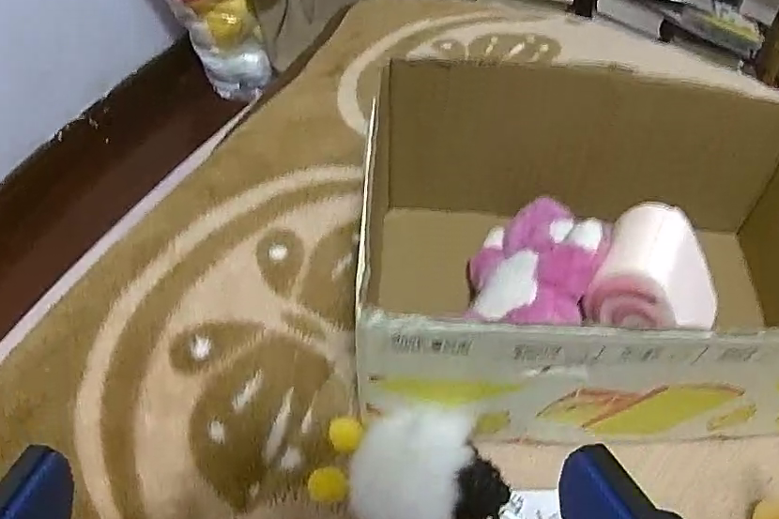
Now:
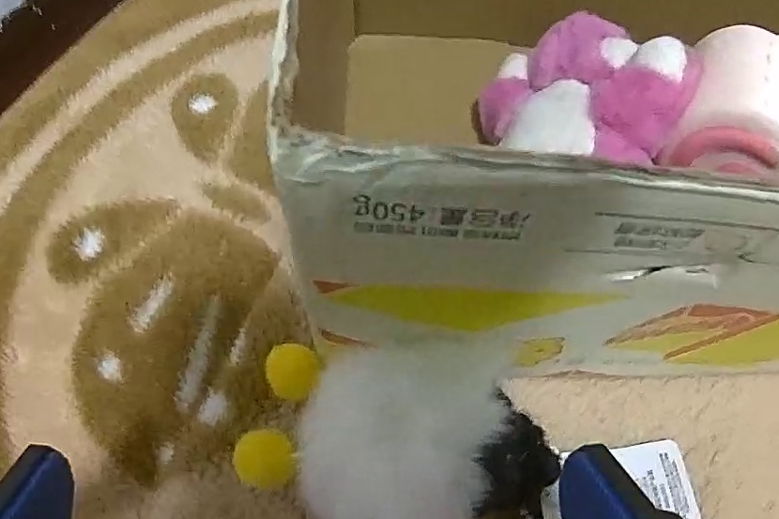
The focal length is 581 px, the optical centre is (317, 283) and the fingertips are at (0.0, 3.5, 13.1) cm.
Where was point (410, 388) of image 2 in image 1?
[417, 443]
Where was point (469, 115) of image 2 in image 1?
[464, 271]
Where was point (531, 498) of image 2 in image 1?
[492, 512]
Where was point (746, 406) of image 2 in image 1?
[654, 465]
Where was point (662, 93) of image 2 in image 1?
[582, 260]
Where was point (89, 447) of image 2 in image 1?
[200, 483]
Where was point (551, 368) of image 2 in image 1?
[507, 435]
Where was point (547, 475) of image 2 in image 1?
[501, 498]
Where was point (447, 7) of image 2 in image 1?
[453, 191]
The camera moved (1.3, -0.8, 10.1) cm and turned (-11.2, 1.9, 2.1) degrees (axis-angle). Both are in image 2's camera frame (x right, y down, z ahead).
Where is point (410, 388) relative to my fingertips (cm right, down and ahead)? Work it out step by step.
Same point in image 1: (417, 443)
Lens distortion: too large to triangulate
Estimated depth ~ 12.5 cm
Right of the camera = (x - centre x) * depth / focal length = (410 - 317) * 12.5 / 581 = 2.0 cm
Down from the camera = (y - centre y) * depth / focal length = (388 - 283) * 12.5 / 581 = 2.3 cm
From the fingertips = (right, down, depth) - fingertips = (2.0, 2.3, 12.5) - (0.0, 3.5, 13.1) = (2.0, -1.2, -0.6) cm
Would closing now pinch that exact spot? maybe
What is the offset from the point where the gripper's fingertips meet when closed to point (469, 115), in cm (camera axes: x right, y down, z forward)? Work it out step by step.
Same point in image 1: (464, 271)
Lens distortion: too large to triangulate
Estimated depth ~ 20.3 cm
Right of the camera ~ 5.6 cm
Down from the camera ~ -6.2 cm
From the fingertips = (right, down, depth) - fingertips = (5.6, -6.2, 20.3) - (0.0, 3.5, 13.1) = (5.6, -9.7, 7.2) cm
Would closing now pinch that exact spot? no
